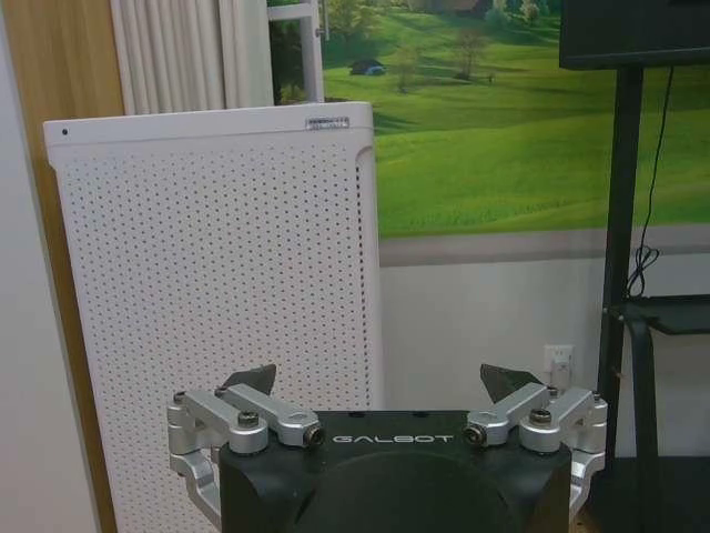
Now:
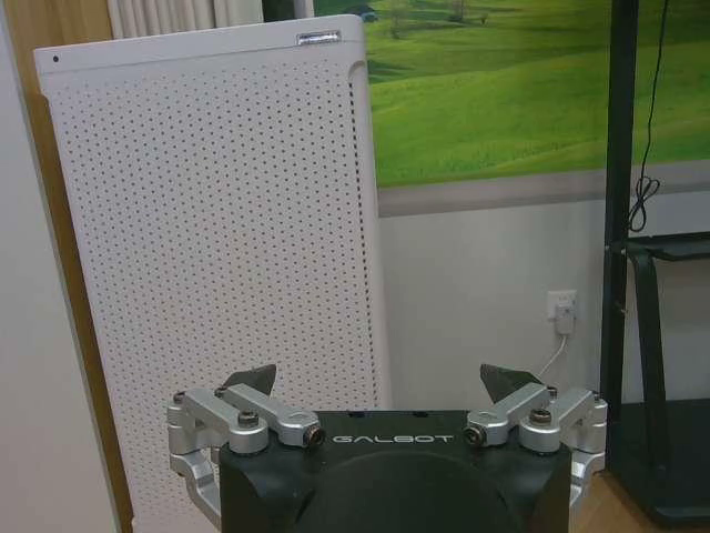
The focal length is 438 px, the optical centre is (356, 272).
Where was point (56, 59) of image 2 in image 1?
[65, 132]
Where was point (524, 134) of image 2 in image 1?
[526, 192]
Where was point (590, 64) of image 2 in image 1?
[595, 127]
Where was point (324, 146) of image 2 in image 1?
[329, 227]
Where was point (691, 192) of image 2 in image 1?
[690, 254]
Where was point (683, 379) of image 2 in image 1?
[677, 436]
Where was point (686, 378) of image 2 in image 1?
[679, 435]
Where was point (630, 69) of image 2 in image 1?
[634, 139]
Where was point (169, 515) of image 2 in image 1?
out of view
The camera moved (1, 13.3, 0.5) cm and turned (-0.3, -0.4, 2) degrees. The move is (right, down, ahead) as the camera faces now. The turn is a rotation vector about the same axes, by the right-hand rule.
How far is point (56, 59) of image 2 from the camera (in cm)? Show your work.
Same point in image 1: (65, 132)
Lens distortion: small
Corrected for the turn = (65, 132) rotated by (0.3, 0.4, -2) degrees = (64, 140)
Parallax in y = 140 - 59 = 81 px
Pixels from centre = 140 - 272 = -132 px
Depth = (focal length · move down - pixels from centre · move ahead) / parallax = (438 · 13.3 - (-132) · 0.5) / 81 = (5825.4 - (-66)) / 81 = 5891.4 / 81 = 72.7 cm
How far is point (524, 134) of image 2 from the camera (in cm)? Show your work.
Same point in image 1: (526, 192)
Lens distortion: small
Corrected for the turn = (526, 192) rotated by (0.3, 0.4, -2) degrees = (527, 183)
Parallax in y = 183 - 134 = 49 px
Pixels from centre = 183 - 272 = -89 px
Depth = (focal length · move down - pixels from centre · move ahead) / parallax = (438 · 13.3 - (-89) · 0.5) / 49 = (5825.4 - (-44.5)) / 49 = 5869.9 / 49 = 119.8 cm
